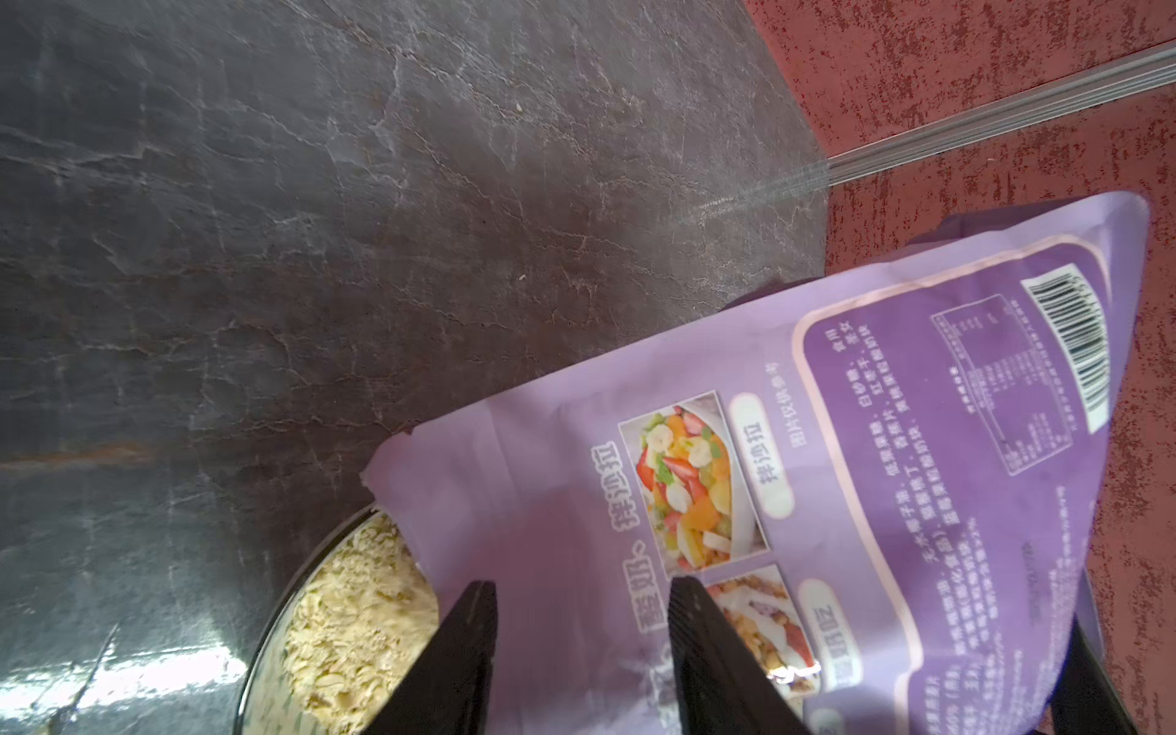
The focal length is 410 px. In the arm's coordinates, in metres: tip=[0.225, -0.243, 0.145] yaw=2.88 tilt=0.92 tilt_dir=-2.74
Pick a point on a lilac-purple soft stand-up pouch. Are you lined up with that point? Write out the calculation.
Lilac-purple soft stand-up pouch: at (843, 450)
Going straight down, the gripper lands at: (546, 580)
Gap right in the picture ≈ 0.050 m
Gap up in the picture ≈ 0.030 m
Picture right, in the arm's axes = (cos(yaw), sin(yaw)) = (cos(2.88), sin(2.88)) = (-0.966, 0.259)
Picture up, in the arm's axes = (-sin(yaw), cos(yaw)) = (-0.259, -0.966)
Move = gap right * picture right + gap up * picture up = 0.050 * (-0.966, 0.259) + 0.030 * (-0.259, -0.966) = (-0.056, -0.016) m
Target = tip + move = (0.225, -0.243) + (-0.056, -0.016) = (0.169, -0.259) m
Distance to move = sqrt((-0.056)^2 + (-0.016)^2) = 0.058 m
Lined up (within 0.02 m)? 0.058 >= 0.02, so no
